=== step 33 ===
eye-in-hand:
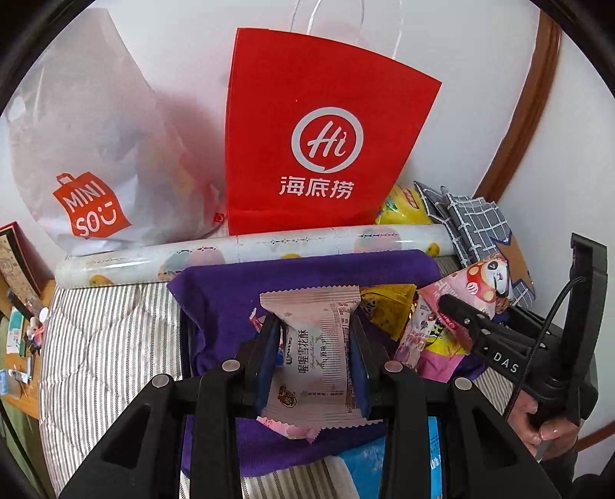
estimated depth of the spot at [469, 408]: 5.1 cm
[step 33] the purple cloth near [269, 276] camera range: 27.0 cm
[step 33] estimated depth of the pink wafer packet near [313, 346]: 10.6 cm
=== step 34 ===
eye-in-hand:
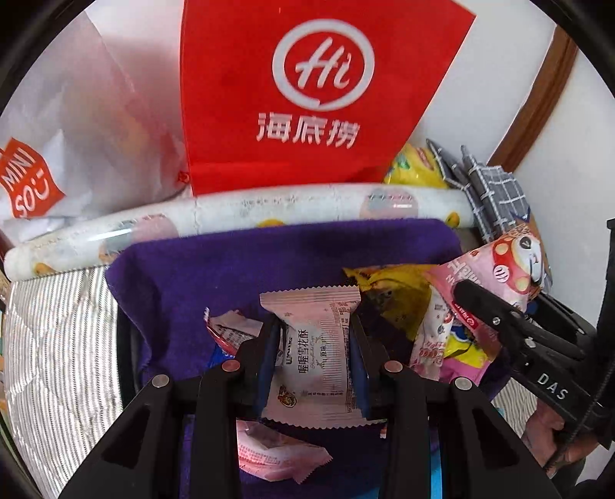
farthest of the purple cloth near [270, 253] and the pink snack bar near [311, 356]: the purple cloth
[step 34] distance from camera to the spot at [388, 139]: 21.3 cm
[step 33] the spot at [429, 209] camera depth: 42.9 cm
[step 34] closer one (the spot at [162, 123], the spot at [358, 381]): the spot at [358, 381]
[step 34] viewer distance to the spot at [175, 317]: 15.7 cm
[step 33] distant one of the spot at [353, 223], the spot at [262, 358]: the spot at [353, 223]
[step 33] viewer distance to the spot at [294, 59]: 15.8 cm
